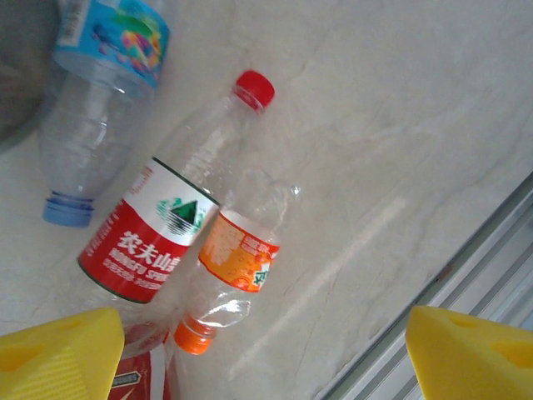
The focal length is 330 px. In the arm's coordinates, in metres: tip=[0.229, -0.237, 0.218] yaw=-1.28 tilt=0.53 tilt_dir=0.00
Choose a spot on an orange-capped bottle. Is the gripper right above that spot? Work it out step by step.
Orange-capped bottle: pixel (237, 259)
Spot straight below the gripper: (230, 260)
Offset right in the image ≈ 0.005 m
Offset up in the image ≈ 0.000 m
Image right, in the arm's axes = (cos(yaw), sin(yaw)) = (cos(-1.28), sin(-1.28)) = (0.287, -0.958)
Image up, in the arm's axes = (-sin(yaw), cos(yaw)) = (0.958, 0.287)
Move = offset right × image right + offset up × image up = 0.005 × (0.287, -0.958) + 0.000 × (0.958, 0.287) = (0.001, -0.005) m
Target = tip + move = (0.229, -0.237) + (0.001, -0.005) = (0.230, -0.242) m
Length of the move = √(0.001² + (-0.005)²) = 0.005 m
Lined up (within 0.02 m)? 0.005 < 0.02, so yes
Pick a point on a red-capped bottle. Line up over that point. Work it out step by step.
Red-capped bottle: pixel (167, 234)
Spot straight below the gripper: (230, 260)
Offset right in the image ≈ -0.042 m
Offset up in the image ≈ 0.020 m
Image right, in the arm's axes = (cos(yaw), sin(yaw)) = (cos(-1.28), sin(-1.28)) = (0.287, -0.958)
Image up, in the arm's axes = (-sin(yaw), cos(yaw)) = (0.958, 0.287)
Move = offset right × image right + offset up × image up = -0.042 × (0.287, -0.958) + 0.020 × (0.958, 0.287) = (0.007, 0.046) m
Target = tip + move = (0.229, -0.237) + (0.007, 0.046) = (0.236, -0.191) m
Length of the move = √(0.007² + 0.046²) = 0.047 m
Lined up already (within 0.02 m)? 0.047 ≥ 0.02, so no
